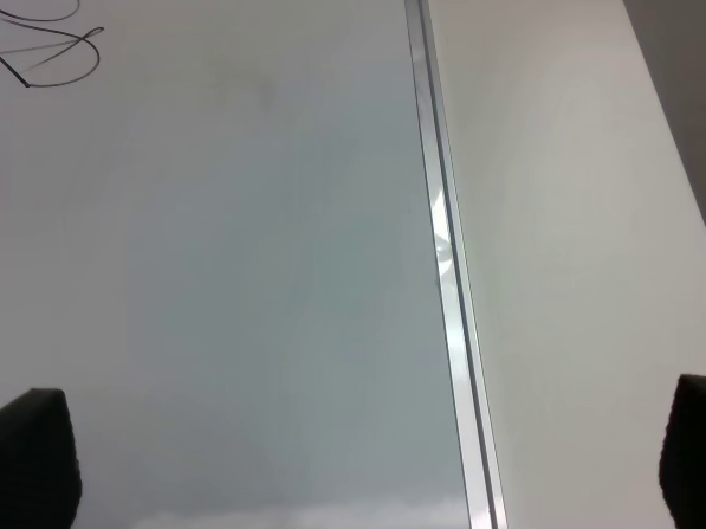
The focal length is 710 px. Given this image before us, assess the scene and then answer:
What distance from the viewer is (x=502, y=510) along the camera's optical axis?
346 mm

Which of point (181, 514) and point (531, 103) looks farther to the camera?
point (531, 103)

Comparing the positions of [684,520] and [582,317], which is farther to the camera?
[582,317]

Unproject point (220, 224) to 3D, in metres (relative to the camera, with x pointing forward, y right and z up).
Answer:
(0.442, -0.082, 0.025)

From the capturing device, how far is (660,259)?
0.43 meters

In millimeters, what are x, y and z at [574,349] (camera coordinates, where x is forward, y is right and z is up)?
(395, 122, -47)

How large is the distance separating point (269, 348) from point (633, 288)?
21.3cm

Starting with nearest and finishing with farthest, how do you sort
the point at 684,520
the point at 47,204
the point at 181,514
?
1. the point at 684,520
2. the point at 181,514
3. the point at 47,204

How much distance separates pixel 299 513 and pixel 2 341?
0.20 metres

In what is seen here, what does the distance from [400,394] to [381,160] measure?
165 mm

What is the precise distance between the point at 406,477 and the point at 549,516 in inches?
2.76

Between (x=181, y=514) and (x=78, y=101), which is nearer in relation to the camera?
(x=181, y=514)

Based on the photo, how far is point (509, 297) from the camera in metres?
0.42

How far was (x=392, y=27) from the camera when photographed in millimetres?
540

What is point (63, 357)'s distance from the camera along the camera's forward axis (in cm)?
39.5

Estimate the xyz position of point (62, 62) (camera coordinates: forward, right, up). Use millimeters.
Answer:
(524, -211, 147)

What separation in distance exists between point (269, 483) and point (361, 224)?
16.7 cm

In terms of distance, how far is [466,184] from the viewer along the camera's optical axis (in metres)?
0.47

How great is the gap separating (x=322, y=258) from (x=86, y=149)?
0.18 metres

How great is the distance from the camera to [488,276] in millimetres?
425

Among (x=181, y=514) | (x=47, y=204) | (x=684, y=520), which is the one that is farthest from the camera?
(x=47, y=204)

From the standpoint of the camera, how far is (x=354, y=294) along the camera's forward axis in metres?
0.41

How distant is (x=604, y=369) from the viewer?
38.8 centimetres
